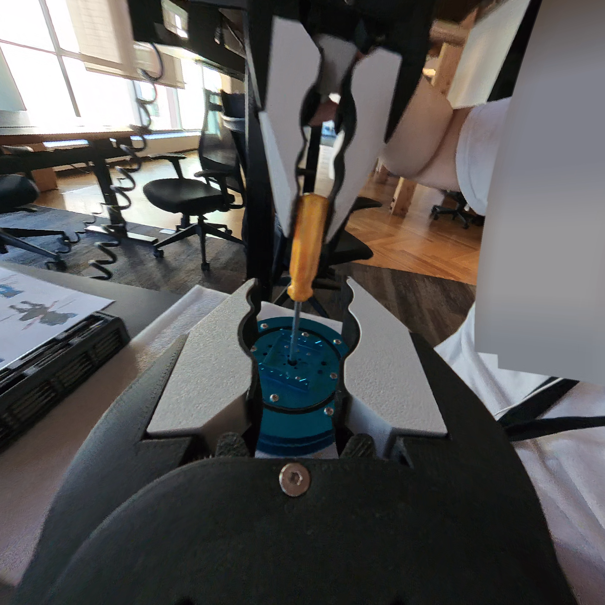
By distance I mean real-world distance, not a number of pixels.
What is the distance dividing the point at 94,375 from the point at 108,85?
208.21 inches

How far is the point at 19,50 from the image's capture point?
106.13 inches

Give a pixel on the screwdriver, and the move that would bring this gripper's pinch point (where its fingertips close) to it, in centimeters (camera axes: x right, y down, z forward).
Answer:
[306,249], offset (0.3, -1.8, 0.1)

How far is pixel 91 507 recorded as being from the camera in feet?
0.164

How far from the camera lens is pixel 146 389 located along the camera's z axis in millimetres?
73

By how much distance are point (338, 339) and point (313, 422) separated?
86 millimetres

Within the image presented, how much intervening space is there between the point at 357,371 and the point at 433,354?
0.090 ft

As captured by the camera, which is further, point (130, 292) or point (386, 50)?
point (130, 292)

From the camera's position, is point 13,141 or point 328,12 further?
point 13,141

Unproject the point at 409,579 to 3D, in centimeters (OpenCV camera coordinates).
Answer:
(1.6, 4.2, 3.9)

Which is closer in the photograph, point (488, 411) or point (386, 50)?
point (488, 411)

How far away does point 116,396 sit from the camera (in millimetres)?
248

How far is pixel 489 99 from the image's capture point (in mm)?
4290

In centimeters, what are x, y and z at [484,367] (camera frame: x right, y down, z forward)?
(20.2, 7.3, 28.3)

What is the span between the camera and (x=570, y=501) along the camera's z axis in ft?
0.652

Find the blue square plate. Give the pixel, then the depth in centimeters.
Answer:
[286,365], 20.9 centimeters

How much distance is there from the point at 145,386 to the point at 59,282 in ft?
1.473

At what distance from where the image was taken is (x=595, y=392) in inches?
7.93

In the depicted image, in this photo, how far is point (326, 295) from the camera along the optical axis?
1684 millimetres
